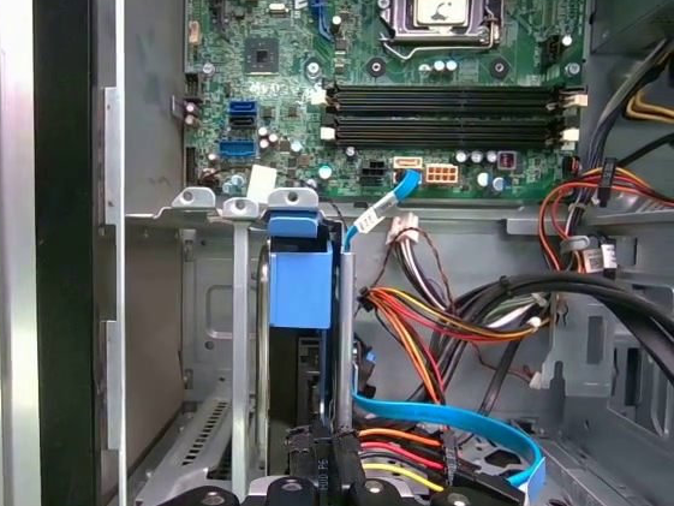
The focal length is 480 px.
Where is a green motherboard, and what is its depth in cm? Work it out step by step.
Position in the image: (341, 83)
Edges: (186, 88), (579, 88)
Apparent size = 579 - 186 = 393 px
Physical size ~ 23.8 cm
Depth = focal length * physical size / apparent size = 480 * 23.8 / 393 = 29.1 cm
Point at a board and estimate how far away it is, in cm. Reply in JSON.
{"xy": [544, 6], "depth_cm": 29.1}
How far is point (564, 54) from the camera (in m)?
0.291
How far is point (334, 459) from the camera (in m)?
0.138
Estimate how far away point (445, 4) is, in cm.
28.9
